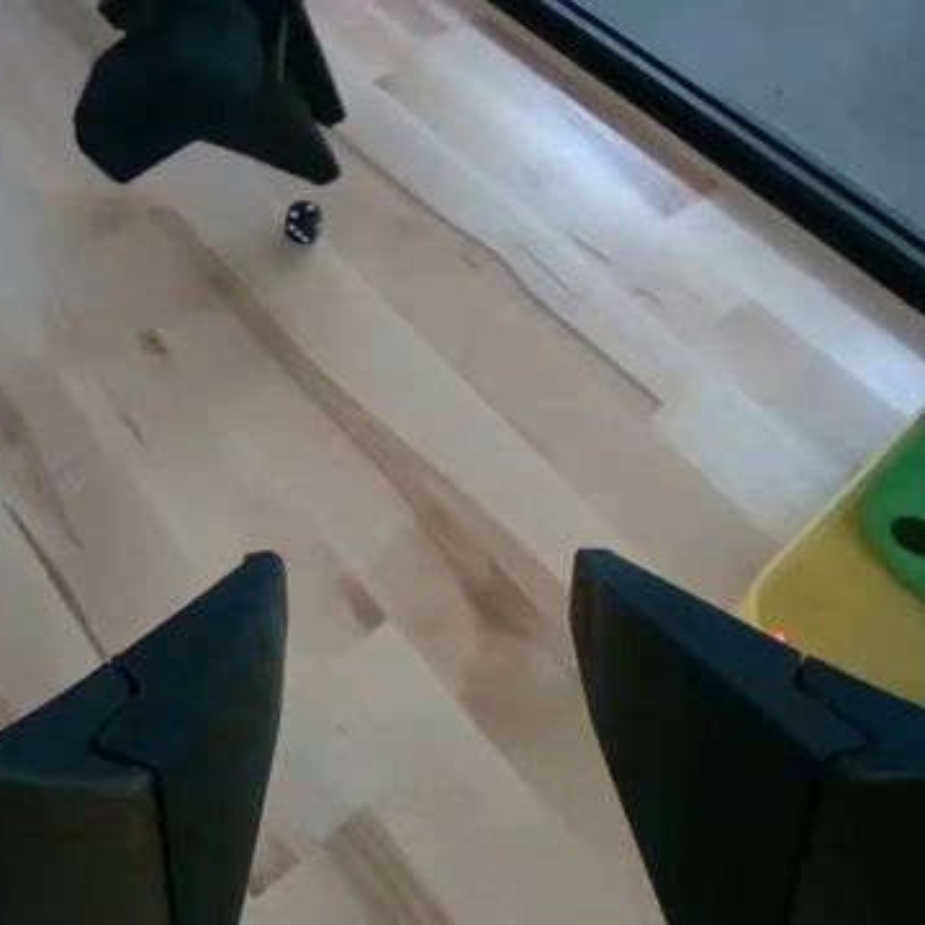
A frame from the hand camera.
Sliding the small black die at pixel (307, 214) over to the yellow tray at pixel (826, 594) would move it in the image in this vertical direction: down.
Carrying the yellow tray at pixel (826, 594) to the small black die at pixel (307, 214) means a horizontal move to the left in the frame.
